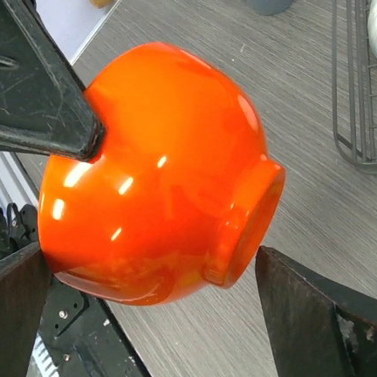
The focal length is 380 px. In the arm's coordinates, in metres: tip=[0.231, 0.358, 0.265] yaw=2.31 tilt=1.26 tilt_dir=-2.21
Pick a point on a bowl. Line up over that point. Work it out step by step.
Bowl: pixel (161, 165)
Spot straight below the gripper: (150, 253)
Gap right in the image ≈ 0.027 m
Gap up in the image ≈ 0.018 m
Image right, in the arm's axes = (cos(yaw), sin(yaw)) = (cos(2.31), sin(2.31)) = (-0.674, 0.739)
Image up, in the arm's axes = (-sin(yaw), cos(yaw)) = (-0.739, -0.674)
Move = gap right · image right + gap up · image up = 0.027 · (-0.674, 0.739) + 0.018 · (-0.739, -0.674) = (-0.032, 0.008) m
Goal = tip + move = (0.231, 0.358) + (-0.032, 0.008) = (0.199, 0.366) m
Distance to move = √((-0.032)² + 0.008²) = 0.033 m
Lined up before the move (within 0.02 m)? 0.033 ≥ 0.02, so no
